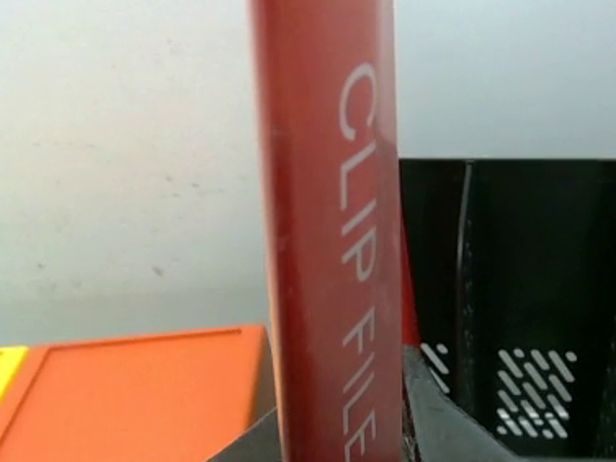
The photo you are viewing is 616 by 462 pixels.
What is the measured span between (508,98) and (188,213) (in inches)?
9.84

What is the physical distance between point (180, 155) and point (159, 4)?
105mm

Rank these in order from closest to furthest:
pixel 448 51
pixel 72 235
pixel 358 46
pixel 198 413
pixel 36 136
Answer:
pixel 358 46 → pixel 198 413 → pixel 448 51 → pixel 36 136 → pixel 72 235

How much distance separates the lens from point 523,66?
40.7cm

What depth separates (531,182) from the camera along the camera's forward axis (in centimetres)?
31.9

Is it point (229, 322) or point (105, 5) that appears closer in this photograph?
point (105, 5)

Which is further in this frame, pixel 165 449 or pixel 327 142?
pixel 165 449

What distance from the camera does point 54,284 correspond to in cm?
56.0

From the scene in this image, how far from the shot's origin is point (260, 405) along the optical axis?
385 millimetres

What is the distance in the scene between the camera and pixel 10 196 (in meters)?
0.52

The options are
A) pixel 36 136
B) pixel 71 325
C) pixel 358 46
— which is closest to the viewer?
pixel 358 46

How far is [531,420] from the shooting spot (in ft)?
1.36

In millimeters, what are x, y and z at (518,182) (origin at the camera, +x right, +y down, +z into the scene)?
(108, -25, 322)

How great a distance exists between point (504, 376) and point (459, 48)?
0.21m

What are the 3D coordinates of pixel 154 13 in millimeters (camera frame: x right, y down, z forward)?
(-97, -138, 425)

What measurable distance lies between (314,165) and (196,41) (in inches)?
15.74

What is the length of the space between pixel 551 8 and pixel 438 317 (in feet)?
0.66

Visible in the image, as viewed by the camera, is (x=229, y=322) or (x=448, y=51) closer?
(x=448, y=51)

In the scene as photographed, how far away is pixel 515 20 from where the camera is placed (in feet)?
1.29

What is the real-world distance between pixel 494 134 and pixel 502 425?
0.20 meters

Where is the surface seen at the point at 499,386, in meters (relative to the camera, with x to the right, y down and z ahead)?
(0.125, 0.101, 0.406)

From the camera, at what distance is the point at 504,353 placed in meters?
0.39

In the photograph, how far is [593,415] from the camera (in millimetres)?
378
